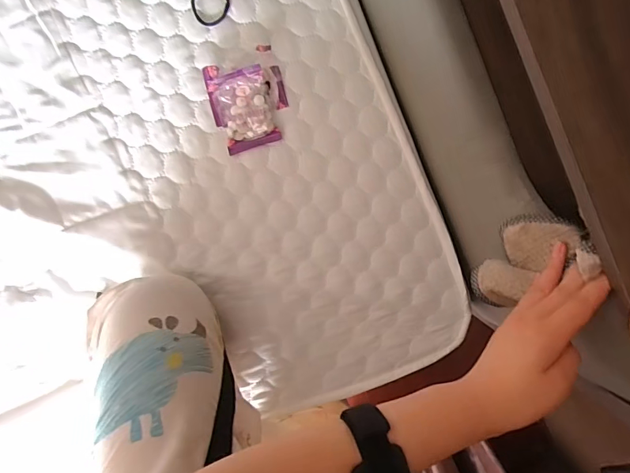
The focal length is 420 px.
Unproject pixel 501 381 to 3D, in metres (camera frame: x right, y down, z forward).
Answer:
(0.131, 0.102, 0.279)

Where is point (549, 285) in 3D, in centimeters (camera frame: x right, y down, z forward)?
(19.0, 4.0, 32.0)

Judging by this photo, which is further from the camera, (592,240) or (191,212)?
(191,212)

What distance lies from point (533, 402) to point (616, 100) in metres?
0.21

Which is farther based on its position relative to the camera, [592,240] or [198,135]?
[198,135]

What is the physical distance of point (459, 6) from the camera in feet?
1.21

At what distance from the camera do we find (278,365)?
55.4cm

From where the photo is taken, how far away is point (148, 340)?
1.387ft

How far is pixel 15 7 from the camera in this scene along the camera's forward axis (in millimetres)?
542

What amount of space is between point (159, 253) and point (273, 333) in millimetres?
175

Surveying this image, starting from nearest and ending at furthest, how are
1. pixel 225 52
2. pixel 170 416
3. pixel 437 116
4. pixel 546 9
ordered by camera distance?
pixel 546 9, pixel 170 416, pixel 437 116, pixel 225 52

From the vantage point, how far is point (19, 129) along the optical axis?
1.800ft

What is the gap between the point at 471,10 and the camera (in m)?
0.37

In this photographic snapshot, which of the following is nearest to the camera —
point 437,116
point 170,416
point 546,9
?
point 546,9

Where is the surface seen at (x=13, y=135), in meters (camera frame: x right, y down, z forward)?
(-0.366, -0.124, 0.548)

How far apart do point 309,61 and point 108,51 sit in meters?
0.25

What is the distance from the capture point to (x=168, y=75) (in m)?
0.54

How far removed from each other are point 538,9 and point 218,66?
37.7 centimetres

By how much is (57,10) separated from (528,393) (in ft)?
2.17

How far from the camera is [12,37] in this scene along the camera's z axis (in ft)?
1.80

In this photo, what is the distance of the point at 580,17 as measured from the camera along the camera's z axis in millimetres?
266

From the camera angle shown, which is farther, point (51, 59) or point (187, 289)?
point (51, 59)

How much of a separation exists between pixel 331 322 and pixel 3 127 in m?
0.47
